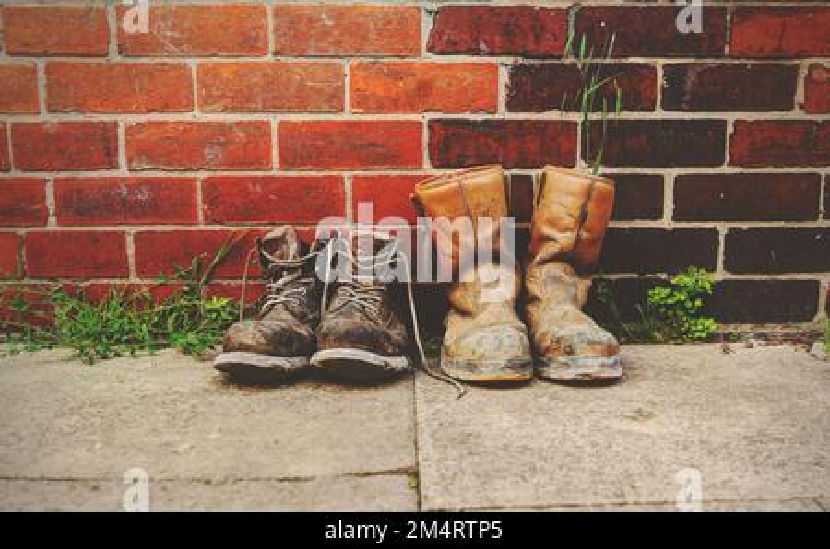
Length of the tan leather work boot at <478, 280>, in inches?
11.3 inches.
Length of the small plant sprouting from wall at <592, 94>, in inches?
7.8 inches.
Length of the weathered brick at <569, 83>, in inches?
8.4 inches.
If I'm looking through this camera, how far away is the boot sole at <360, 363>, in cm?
150.1 centimeters.
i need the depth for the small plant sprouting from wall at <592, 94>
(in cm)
171.5 centimeters.
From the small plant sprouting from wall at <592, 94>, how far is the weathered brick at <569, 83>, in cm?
3.8 centimeters.
